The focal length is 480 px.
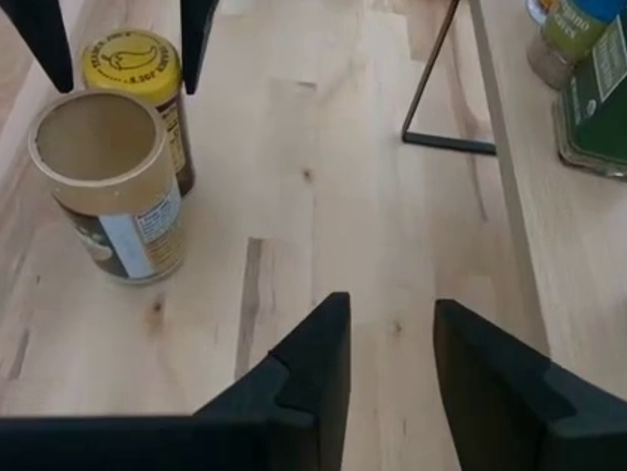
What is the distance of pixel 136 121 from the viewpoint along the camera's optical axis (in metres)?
0.243

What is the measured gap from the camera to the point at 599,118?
0.606 ft

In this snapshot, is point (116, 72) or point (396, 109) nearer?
point (116, 72)

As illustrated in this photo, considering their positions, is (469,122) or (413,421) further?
(469,122)

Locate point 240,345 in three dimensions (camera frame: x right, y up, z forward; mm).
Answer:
(-44, -67, 302)

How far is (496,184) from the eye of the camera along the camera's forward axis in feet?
1.285

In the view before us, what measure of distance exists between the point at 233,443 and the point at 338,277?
0.298 m

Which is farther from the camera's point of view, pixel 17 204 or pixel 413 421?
pixel 17 204

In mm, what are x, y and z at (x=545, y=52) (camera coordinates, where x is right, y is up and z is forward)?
(114, 90, 228)

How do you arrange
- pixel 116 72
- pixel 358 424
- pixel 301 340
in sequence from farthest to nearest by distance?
pixel 358 424 → pixel 116 72 → pixel 301 340

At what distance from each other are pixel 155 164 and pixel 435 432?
220 mm

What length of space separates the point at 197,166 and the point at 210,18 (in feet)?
0.445

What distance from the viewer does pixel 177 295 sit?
1.027 ft

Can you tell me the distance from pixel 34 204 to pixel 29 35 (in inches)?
4.96

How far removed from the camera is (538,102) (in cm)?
22.7

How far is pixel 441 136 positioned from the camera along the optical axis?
410mm

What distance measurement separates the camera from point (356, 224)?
0.355 metres

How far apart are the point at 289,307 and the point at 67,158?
15.4 centimetres

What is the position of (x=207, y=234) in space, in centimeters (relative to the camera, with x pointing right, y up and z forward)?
(-7.1, 0.0, 33.6)

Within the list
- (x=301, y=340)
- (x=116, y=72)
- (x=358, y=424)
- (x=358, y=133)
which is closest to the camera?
(x=301, y=340)

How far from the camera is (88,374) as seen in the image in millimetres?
284

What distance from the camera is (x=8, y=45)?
39.8 centimetres
